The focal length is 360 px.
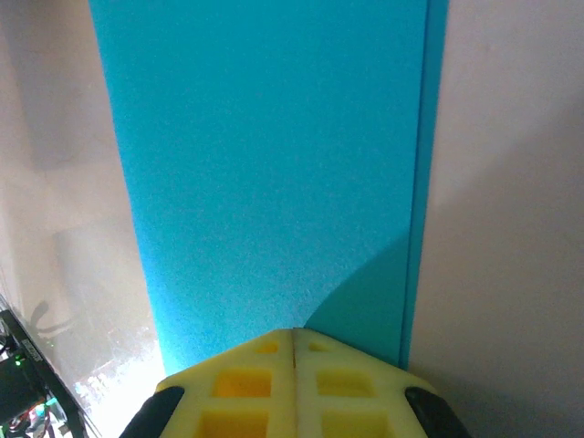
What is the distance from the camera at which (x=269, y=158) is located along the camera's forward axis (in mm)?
80

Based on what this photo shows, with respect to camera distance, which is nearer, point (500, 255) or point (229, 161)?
point (500, 255)

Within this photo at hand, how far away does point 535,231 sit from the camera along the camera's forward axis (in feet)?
0.17

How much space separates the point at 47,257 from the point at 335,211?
0.791 ft

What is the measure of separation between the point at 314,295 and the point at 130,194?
0.08 meters

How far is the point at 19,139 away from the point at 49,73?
0.255 feet

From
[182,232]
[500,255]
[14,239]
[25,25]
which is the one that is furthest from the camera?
[14,239]

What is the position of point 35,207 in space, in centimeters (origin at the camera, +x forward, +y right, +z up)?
(22.2, -15.9, 0.7)

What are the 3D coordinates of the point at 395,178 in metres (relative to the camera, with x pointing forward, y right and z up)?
(0.062, 0.018, 0.007)

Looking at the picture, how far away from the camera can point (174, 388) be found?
63mm

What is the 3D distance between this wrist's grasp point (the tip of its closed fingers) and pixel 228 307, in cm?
2.7

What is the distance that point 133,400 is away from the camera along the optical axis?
0.21 meters

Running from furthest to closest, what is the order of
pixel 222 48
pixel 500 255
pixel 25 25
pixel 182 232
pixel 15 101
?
pixel 15 101
pixel 25 25
pixel 182 232
pixel 222 48
pixel 500 255

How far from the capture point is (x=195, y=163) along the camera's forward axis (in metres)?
0.10

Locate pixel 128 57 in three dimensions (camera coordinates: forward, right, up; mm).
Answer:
(104, -48, 47)

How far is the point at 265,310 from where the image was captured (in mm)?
98

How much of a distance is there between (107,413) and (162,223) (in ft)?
0.74

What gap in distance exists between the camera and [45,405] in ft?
1.28

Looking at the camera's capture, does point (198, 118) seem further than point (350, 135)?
Yes

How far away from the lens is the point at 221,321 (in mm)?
116

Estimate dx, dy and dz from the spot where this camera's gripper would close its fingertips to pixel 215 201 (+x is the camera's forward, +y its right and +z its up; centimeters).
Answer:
(0.4, -2.2, 3.9)

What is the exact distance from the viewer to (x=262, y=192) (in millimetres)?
85

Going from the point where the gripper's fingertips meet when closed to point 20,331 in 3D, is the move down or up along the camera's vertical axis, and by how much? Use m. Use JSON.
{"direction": "down", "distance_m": 0.100}

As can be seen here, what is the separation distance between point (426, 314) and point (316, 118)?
0.04 m

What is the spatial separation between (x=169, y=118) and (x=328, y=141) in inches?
2.11

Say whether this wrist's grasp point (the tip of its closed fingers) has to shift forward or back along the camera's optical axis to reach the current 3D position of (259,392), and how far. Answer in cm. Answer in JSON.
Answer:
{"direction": "back", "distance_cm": 2.1}
